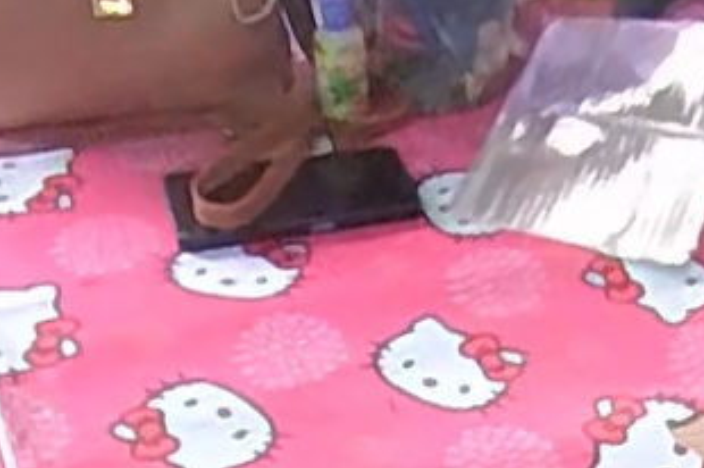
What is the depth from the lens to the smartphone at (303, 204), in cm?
93.7
